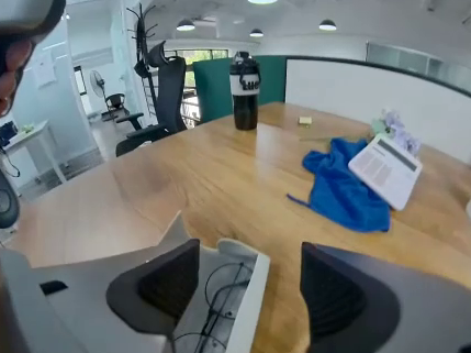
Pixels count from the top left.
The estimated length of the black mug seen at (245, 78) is twenty-two centimetres.
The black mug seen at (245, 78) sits forty centimetres from the camera.
